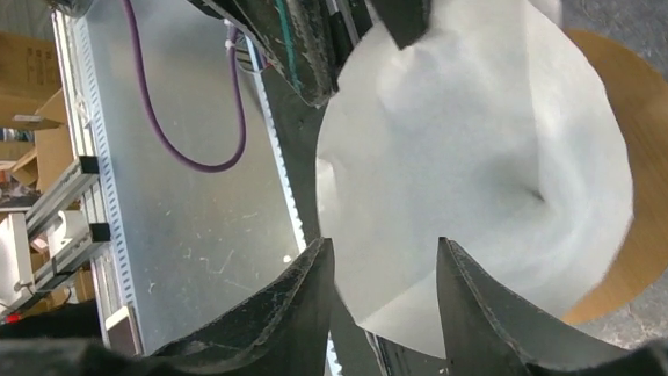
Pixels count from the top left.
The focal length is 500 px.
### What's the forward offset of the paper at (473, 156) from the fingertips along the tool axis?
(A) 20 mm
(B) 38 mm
B

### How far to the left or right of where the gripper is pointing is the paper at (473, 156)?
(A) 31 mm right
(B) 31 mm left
A

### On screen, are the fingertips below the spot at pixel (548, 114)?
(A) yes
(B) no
A

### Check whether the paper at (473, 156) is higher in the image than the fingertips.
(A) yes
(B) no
A

